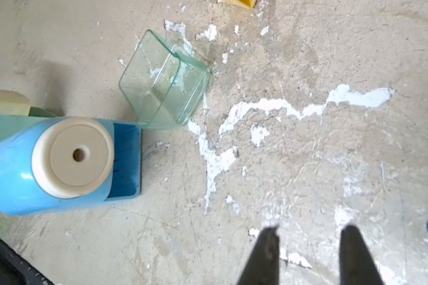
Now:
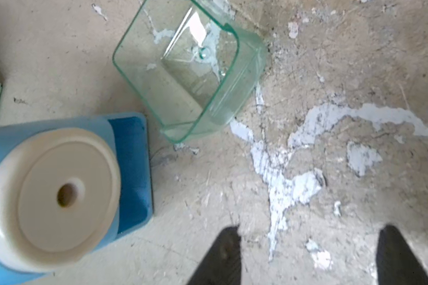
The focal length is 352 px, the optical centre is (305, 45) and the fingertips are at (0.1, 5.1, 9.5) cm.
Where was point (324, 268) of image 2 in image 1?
[235, 214]
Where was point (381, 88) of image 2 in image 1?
[270, 88]
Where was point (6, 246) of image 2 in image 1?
[45, 179]
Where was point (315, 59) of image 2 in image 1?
[235, 75]
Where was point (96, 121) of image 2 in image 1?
[105, 121]
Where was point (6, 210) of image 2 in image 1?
[44, 159]
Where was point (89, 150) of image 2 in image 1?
[93, 130]
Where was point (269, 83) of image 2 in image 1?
[210, 94]
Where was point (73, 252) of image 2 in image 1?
[83, 187]
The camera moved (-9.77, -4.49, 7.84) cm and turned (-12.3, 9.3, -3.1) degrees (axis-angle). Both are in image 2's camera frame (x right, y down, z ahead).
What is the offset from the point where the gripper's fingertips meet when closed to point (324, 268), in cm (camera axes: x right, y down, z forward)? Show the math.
Same point in image 1: (235, 214)
Lens distortion: small
Corrected for the turn = (235, 214) rotated by (12.3, -9.3, 3.1) degrees = (174, 129)
Parallax in x = 174 - 324 = -150 px
Pixels from centre = 174 - 305 = -131 px
Depth = (focal length * move right - pixels from centre * move ahead) / parallax = (352 * (-9.77) - (-131) * 7.84) / (-150) = (-3439.04 - (-1027.04)) / (-150) = -2412 / (-150) = 16.1 cm
Right of the camera ~ 0.9 cm
Down from the camera ~ 9.5 cm
From the fingertips = (right, down, depth) - fingertips = (0.9, 9.5, 16.1) - (0.1, 5.1, 9.5) = (0.8, 4.4, 6.6) cm
Between the fingers? no
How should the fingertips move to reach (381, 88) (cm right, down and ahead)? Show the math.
Same point in image 1: (270, 88)
Lens distortion: small
Corrected for the turn = (270, 88) rotated by (12.3, -9.3, 3.1) degrees = (211, 9)
Parallax in x = 211 - 381 = -170 px
Pixels from centre = 211 - 305 = -94 px
Depth = (focal length * move right - pixels from centre * move ahead) / parallax = (352 * (-9.77) - (-94) * 7.84) / (-170) = (-3439.04 - (-736.96)) / (-170) = -2702.08 / (-170) = 15.9 cm
Right of the camera = (x - centre x) * depth / focal length = (381 - 305) * 15.9 / 352 = 3.4 cm
Down from the camera = (y - centre y) * depth / focal length = (88 - 45) * 15.9 / 352 = 1.9 cm
From the fingertips = (right, down, depth) - fingertips = (3.4, 1.9, 15.9) - (0.1, 5.1, 9.5) = (3.3, -3.2, 6.4) cm
Between the fingers? no
